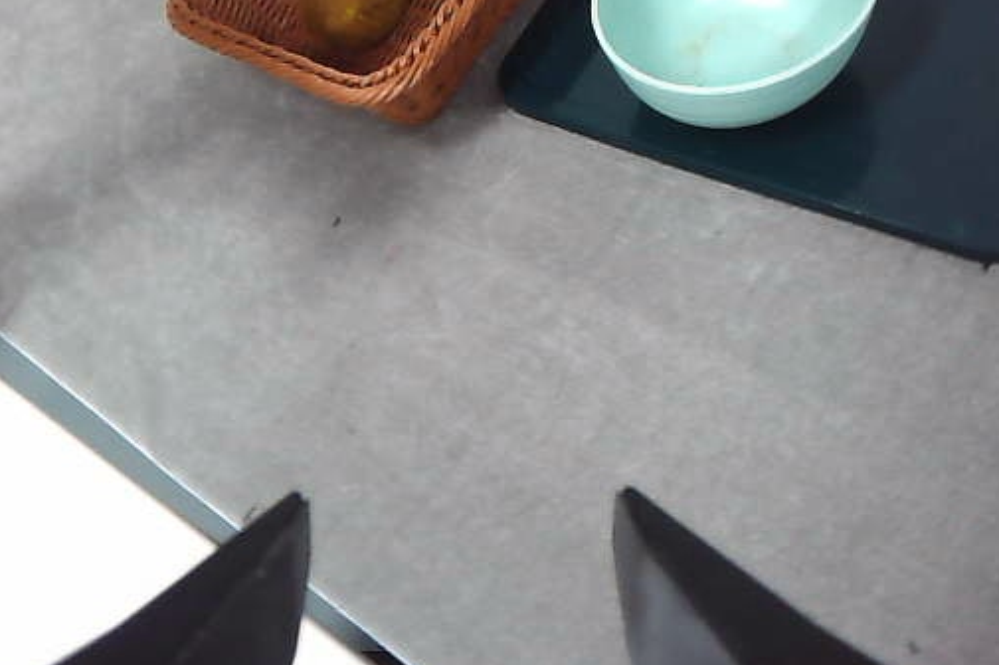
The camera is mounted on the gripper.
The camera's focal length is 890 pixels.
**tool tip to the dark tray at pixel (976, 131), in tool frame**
21.6 centimeters to the right; 0.5 centimeters up; 27.0 centimeters forward.

